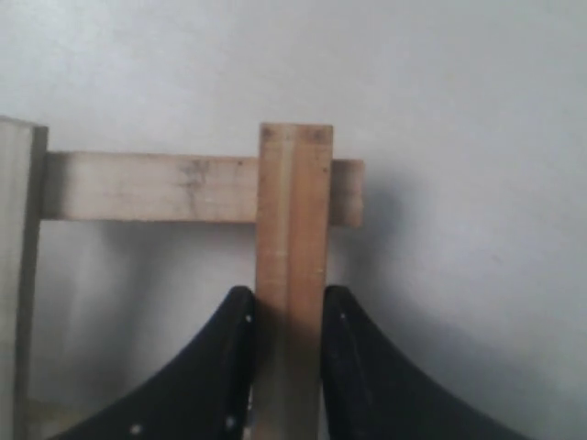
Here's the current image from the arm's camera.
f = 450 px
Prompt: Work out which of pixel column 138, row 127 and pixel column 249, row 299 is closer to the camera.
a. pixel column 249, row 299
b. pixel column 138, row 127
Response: a

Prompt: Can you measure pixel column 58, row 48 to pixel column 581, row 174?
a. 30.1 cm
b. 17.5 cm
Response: b

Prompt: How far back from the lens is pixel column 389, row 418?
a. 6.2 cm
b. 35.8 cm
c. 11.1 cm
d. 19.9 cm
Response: a

